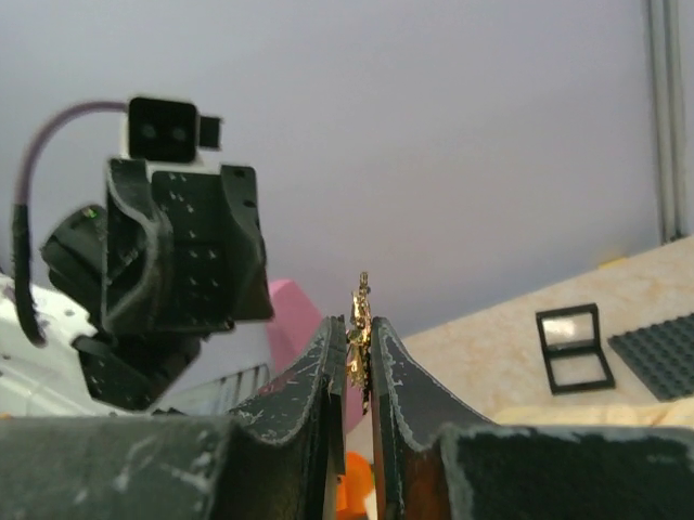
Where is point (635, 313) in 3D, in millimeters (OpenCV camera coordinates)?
(385, 72, 600)

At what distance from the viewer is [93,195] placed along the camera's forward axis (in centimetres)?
67.4

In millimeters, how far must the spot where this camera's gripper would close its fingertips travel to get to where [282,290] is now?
418

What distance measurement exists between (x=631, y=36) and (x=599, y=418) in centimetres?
55.2

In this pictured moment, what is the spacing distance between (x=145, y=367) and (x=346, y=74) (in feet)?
1.549

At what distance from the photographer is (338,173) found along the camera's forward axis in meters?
0.696

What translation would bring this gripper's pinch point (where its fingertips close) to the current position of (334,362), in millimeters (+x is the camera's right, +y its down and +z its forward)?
(-7, 1, -46)

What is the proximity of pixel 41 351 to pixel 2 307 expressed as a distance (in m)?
0.051

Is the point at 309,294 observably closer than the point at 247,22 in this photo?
No

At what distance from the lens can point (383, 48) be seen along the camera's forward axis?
64.0cm

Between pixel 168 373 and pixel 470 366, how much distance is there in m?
0.400

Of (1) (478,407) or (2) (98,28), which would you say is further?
(2) (98,28)

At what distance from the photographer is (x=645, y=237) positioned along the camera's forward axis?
78.3 centimetres

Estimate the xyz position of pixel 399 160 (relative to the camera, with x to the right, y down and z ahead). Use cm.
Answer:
(7.9, -14.7, 69.7)

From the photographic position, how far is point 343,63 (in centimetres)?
64.2

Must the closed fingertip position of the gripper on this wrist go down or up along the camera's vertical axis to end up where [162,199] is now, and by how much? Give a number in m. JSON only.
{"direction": "up", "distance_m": 0.055}

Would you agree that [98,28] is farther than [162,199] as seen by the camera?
Yes

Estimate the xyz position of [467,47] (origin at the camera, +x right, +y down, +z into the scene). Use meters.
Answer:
(0.170, -0.299, 0.649)

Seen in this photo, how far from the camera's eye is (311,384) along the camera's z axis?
0.090 m

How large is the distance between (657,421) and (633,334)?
0.155 meters

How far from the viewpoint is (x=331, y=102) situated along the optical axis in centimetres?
65.9

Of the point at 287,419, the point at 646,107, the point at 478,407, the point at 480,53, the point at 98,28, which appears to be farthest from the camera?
the point at 646,107

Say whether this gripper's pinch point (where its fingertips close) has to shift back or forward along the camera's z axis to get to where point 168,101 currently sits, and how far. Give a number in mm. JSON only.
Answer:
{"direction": "forward", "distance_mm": 148}

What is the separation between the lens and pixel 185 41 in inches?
24.23

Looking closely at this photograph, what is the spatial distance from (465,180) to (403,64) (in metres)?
0.194

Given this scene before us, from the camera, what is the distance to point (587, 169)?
730 mm

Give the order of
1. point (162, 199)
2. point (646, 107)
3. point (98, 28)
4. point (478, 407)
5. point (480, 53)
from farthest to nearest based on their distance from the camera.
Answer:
point (646, 107)
point (480, 53)
point (98, 28)
point (478, 407)
point (162, 199)
